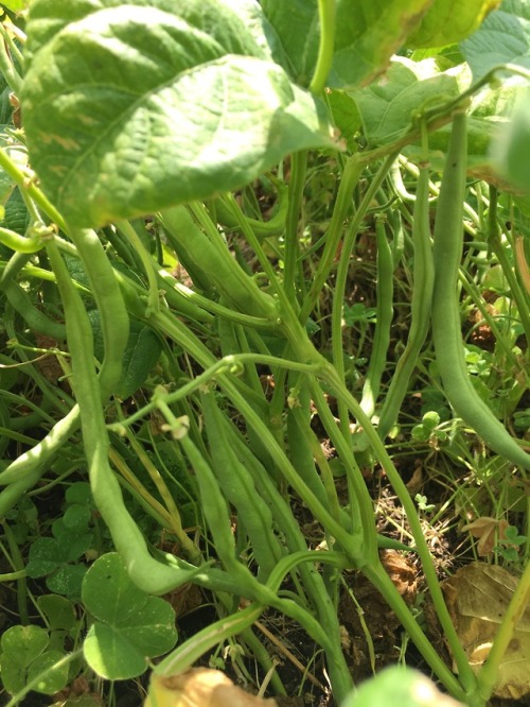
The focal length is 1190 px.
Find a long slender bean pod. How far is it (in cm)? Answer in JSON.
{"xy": [101, 446], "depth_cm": 43.1}
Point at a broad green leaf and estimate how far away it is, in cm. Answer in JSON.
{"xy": [123, 621], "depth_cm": 44.8}
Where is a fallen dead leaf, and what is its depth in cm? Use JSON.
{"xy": [487, 533], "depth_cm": 55.3}
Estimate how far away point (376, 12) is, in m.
0.40
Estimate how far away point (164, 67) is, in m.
0.37
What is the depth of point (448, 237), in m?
0.44
